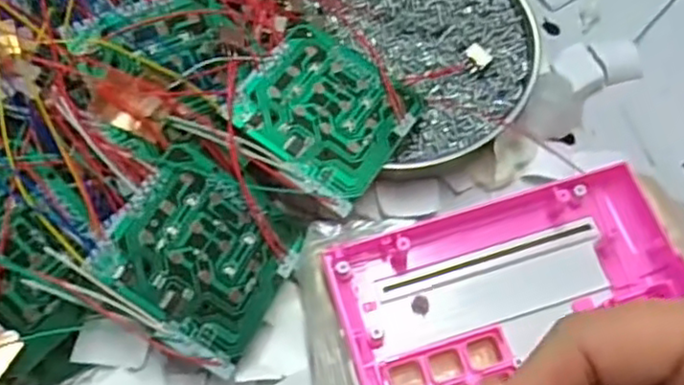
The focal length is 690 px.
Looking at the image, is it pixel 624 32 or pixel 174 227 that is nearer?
pixel 174 227

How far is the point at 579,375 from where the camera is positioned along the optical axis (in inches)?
6.82

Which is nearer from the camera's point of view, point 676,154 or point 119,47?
point 119,47

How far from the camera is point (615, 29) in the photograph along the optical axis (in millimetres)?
363

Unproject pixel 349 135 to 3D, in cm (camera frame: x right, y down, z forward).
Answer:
(0.3, -2.5, 30.8)

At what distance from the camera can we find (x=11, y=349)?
25.6 cm

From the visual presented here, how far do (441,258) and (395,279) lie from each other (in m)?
0.022

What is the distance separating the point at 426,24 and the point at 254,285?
6.47 inches

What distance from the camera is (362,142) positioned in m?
0.308

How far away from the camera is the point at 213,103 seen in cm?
29.8

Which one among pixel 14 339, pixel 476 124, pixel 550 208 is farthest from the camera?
pixel 476 124

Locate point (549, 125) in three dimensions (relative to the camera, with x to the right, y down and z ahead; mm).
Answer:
(102, -33, 338)

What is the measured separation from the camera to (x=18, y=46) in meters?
0.270

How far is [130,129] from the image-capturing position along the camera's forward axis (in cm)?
28.7

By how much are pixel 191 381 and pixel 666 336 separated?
0.641ft

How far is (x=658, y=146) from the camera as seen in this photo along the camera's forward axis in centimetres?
33.8

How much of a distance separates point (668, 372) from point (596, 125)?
0.655 feet

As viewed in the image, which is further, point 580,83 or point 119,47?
point 580,83

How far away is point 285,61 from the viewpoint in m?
0.318

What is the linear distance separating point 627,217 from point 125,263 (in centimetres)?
20.2

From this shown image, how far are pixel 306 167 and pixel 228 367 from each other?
0.292ft

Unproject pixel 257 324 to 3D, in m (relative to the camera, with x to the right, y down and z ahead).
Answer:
(-0.036, 0.055, 0.290)

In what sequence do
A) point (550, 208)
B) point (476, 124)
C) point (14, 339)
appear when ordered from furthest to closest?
1. point (476, 124)
2. point (550, 208)
3. point (14, 339)
